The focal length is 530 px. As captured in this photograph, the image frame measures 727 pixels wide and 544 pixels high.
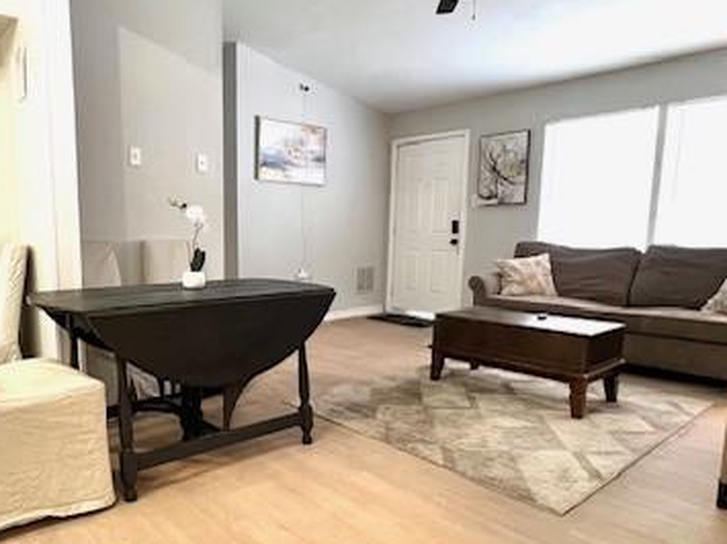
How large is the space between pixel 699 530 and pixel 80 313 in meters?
2.16

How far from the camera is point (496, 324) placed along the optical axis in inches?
128

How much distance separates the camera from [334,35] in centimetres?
456

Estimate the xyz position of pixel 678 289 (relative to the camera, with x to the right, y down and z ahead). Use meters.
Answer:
(2.19, 0.15, 4.31)

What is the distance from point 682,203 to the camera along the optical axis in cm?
480

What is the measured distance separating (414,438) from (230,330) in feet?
3.47

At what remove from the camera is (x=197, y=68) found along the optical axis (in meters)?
3.32

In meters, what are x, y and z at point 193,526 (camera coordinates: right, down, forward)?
(-0.57, 0.85, 1.63)

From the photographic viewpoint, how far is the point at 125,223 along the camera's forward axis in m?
2.95

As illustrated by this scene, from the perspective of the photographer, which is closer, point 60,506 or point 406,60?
point 60,506

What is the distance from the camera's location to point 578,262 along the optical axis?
481 cm

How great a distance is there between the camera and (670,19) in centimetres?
414

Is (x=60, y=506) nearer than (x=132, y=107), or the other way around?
(x=60, y=506)

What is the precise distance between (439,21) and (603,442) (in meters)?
3.17

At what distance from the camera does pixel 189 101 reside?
3.26 meters

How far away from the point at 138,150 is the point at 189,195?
1.37ft

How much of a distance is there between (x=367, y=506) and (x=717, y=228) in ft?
13.1

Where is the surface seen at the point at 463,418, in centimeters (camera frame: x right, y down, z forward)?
(48, 77, 284)

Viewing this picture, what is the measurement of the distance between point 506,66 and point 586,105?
0.79 metres

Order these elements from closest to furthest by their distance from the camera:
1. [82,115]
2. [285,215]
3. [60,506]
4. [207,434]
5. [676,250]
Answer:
[60,506] → [207,434] → [82,115] → [676,250] → [285,215]

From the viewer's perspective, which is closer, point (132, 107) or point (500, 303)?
point (132, 107)

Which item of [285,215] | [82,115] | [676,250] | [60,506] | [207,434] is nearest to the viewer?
[60,506]

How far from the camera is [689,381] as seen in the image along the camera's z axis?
3920 mm
